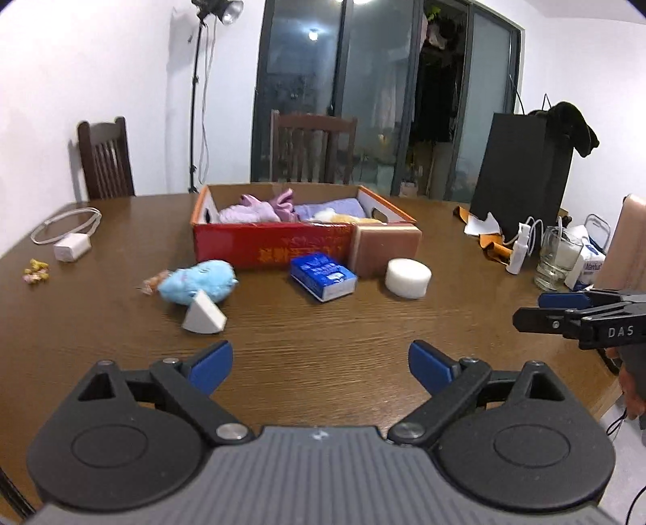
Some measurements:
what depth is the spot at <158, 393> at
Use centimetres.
8.1cm
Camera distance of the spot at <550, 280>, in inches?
17.5in
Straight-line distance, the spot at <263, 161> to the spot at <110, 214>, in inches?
64.6in
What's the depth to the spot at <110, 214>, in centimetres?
56.6cm
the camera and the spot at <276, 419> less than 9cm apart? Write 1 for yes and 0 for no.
0
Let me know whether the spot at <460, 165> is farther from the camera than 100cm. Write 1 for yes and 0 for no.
1
